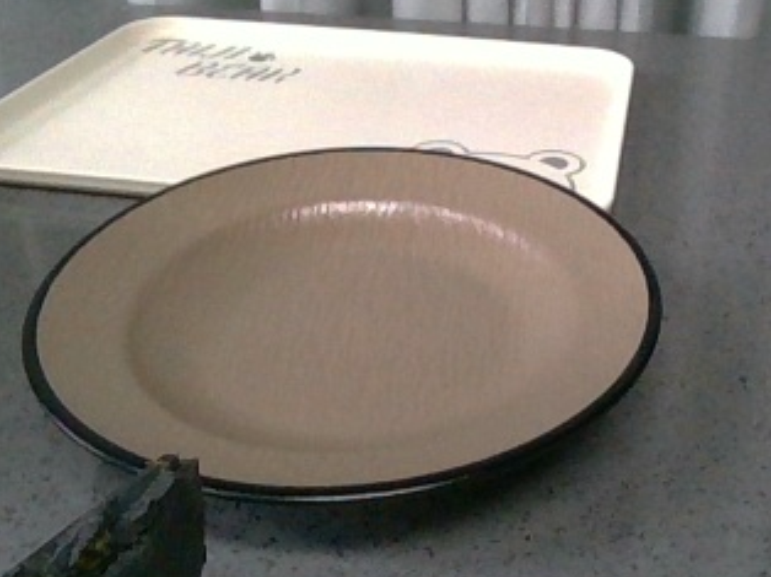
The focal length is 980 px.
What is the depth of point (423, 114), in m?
0.619
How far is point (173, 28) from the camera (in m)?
0.746
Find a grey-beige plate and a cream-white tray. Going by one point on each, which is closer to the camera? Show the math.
Grey-beige plate: at (335, 322), depth ≈ 38.0 cm
Cream-white tray: at (165, 101), depth ≈ 63.0 cm
Depths: 38.0 < 63.0
Answer: grey-beige plate
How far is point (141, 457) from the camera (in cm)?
27.2
